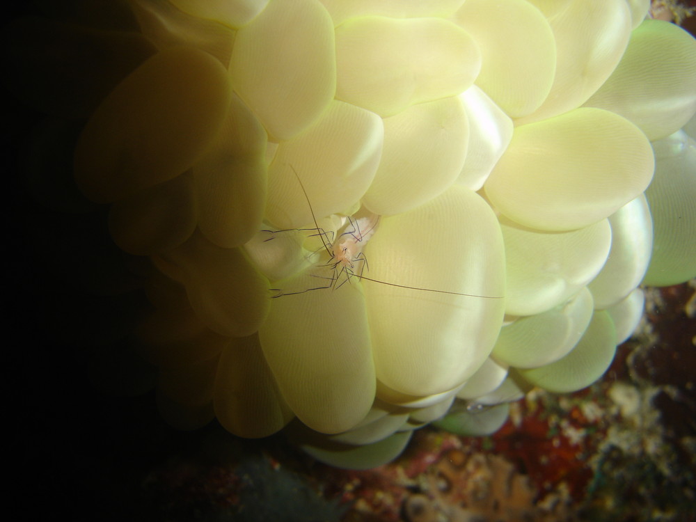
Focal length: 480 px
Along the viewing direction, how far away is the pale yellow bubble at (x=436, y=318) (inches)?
approximately 2.3 inches

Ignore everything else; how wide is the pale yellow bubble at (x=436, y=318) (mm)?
approximately 18 millimetres

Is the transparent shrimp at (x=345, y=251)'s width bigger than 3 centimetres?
no

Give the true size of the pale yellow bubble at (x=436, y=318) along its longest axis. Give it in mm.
approximately 26 millimetres

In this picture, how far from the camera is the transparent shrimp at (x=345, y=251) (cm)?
approximately 7.2 centimetres

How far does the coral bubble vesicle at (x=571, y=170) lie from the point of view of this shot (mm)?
approximately 62 millimetres

